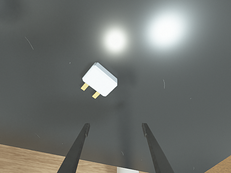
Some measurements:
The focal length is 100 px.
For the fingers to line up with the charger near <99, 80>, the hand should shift 23mm left.
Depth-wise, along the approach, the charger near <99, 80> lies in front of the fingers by 36mm.
